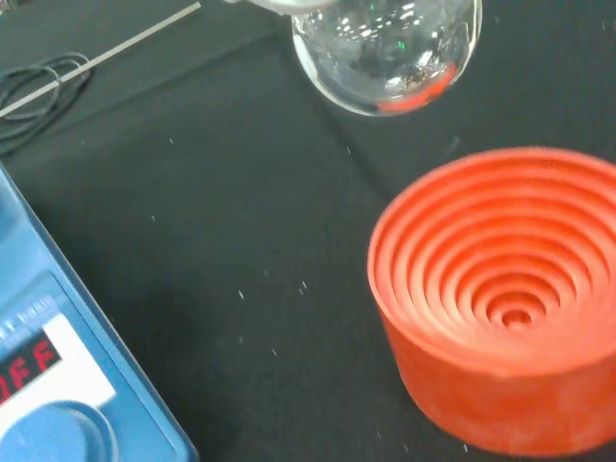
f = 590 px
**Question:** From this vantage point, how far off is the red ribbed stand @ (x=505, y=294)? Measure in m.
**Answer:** The red ribbed stand @ (x=505, y=294) sits about 0.217 m away.

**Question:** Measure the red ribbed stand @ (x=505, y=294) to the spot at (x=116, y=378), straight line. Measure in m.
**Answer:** I'd say 0.145 m.

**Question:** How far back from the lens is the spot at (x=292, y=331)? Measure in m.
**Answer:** 0.261 m or so.

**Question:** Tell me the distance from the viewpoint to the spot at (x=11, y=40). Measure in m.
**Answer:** It's roughly 0.622 m from the lens.

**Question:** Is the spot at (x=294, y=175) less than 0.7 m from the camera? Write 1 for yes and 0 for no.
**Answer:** 1

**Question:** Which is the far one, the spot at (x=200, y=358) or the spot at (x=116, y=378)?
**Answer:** My answer is the spot at (x=200, y=358).

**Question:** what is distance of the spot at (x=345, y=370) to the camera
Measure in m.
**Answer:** It's about 0.240 m away.

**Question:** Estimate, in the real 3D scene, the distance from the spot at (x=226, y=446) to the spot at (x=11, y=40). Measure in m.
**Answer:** Straight line: 0.559 m.

